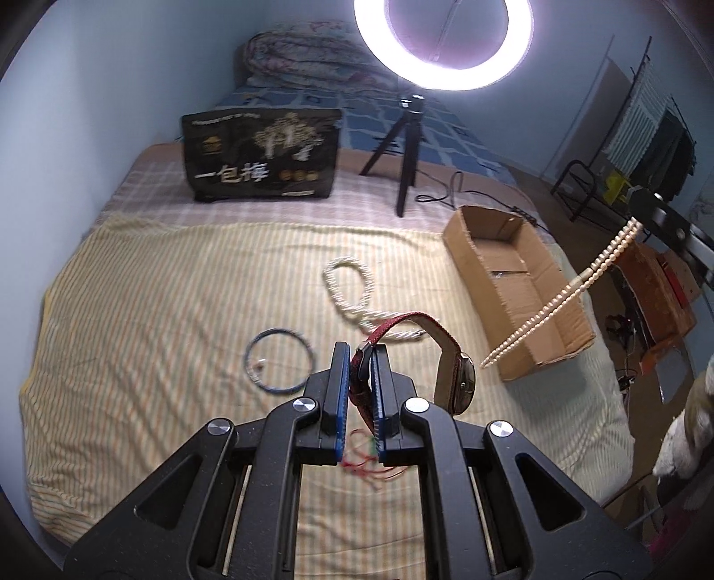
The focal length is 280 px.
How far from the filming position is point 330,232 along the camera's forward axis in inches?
15.10

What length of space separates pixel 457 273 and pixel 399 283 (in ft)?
0.329

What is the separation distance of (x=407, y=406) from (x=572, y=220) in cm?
208.4

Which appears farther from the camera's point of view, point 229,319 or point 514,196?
point 514,196

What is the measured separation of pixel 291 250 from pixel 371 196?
19.4cm

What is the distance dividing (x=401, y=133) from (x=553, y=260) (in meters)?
0.587

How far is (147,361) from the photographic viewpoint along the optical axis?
220 mm

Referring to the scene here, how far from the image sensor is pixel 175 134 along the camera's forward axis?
53.6cm

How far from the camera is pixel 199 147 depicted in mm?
314

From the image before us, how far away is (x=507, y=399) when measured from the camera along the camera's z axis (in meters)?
0.280

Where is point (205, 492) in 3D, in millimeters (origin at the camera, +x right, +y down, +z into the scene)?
(-35, 48, 42)

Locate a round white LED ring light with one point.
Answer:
(443, 45)

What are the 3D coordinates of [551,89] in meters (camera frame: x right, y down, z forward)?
(1.349, -1.344, 1.191)

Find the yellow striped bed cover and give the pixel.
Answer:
[178,277]

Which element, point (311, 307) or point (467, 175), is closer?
point (311, 307)

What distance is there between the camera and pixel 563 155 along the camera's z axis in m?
1.608

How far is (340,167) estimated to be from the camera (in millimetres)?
509

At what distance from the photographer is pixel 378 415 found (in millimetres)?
79

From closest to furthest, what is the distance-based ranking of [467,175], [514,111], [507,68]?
[507,68], [467,175], [514,111]
